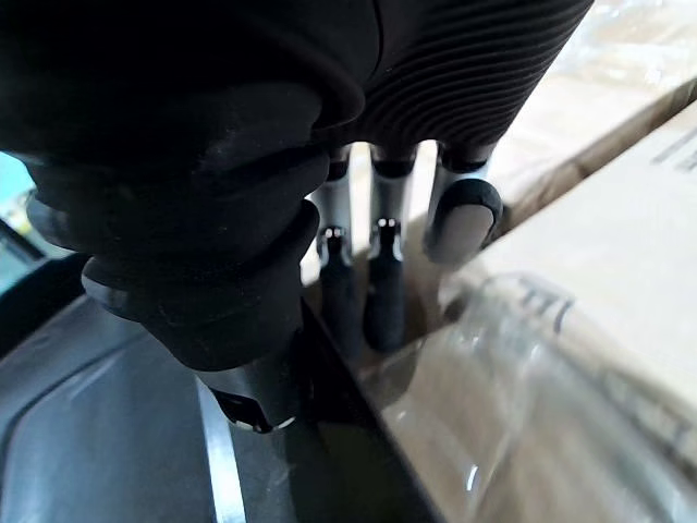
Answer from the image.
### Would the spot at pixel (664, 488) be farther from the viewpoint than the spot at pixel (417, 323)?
No.

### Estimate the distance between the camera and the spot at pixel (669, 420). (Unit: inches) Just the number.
3.2

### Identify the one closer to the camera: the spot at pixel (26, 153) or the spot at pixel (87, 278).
spot at pixel (26, 153)

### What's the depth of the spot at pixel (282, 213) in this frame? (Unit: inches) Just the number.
2.5

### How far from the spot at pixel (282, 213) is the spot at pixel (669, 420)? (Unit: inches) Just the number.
4.2

